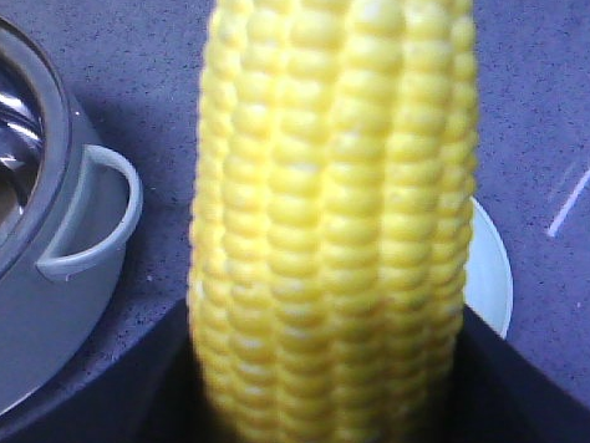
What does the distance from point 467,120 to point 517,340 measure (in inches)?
13.69

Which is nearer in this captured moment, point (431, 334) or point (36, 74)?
point (431, 334)

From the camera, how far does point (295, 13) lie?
0.080 metres

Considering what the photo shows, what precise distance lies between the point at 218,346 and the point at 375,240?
29mm

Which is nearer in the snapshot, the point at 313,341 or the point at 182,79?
the point at 313,341

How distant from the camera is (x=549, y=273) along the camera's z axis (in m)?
0.421

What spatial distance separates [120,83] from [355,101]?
1.548 ft

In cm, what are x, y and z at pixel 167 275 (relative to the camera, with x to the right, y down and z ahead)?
(-8.7, 3.7, 43.0)

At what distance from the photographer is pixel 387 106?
8.1cm

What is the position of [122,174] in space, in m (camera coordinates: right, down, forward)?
(-0.099, -0.027, 0.360)

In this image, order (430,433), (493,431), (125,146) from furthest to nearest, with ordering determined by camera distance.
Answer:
(125,146)
(430,433)
(493,431)

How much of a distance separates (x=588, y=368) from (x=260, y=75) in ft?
1.242

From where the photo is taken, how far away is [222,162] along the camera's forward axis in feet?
0.292

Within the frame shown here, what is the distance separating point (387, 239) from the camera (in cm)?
8.6

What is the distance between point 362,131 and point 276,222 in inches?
0.67

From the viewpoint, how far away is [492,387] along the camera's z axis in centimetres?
8.5

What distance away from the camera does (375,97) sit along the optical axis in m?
0.081

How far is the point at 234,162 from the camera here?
0.285ft

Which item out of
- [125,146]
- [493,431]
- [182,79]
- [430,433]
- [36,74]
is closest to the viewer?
[493,431]

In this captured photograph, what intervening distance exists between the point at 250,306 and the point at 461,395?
3.1 cm

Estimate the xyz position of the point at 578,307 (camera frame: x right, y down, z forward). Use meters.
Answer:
(0.189, 0.058, 0.409)

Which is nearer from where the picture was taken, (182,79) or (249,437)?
(249,437)

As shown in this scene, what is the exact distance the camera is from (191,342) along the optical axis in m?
0.099
